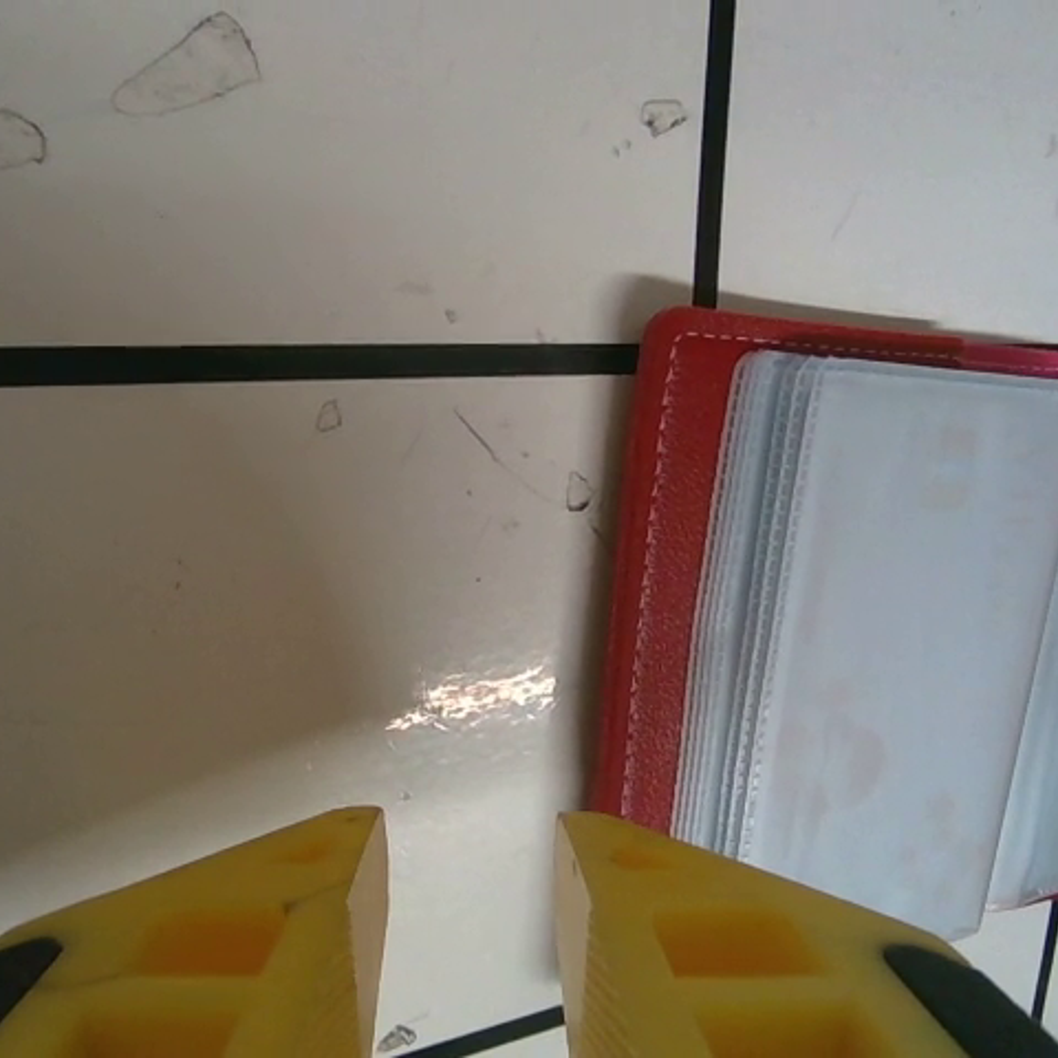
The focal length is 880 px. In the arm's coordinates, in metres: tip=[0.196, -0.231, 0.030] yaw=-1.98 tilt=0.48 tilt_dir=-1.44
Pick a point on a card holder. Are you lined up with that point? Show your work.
Card holder: pixel (860, 640)
Going straight down, the gripper lands at: (399, 761)
Error right in the image: about 0.067 m
Error up in the image: about 0.011 m
Image right, in the arm's axes = (cos(yaw), sin(yaw)) = (cos(-1.98), sin(-1.98)) = (-0.398, -0.917)
Image up, in the arm's axes = (-sin(yaw), cos(yaw)) = (0.917, -0.398)
Move = error right * image right + error up * image up = 0.067 * (-0.398, -0.917) + 0.011 * (0.917, -0.398) = (-0.017, -0.066) m
New position = tip + move = (0.196, -0.231) + (-0.017, -0.066) = (0.179, -0.297) m
Length of the move = sqrt((-0.017)^2 + (-0.066)^2) = 0.068 m
Lined up (within 0.02 m)? 0.068 >= 0.02, so no
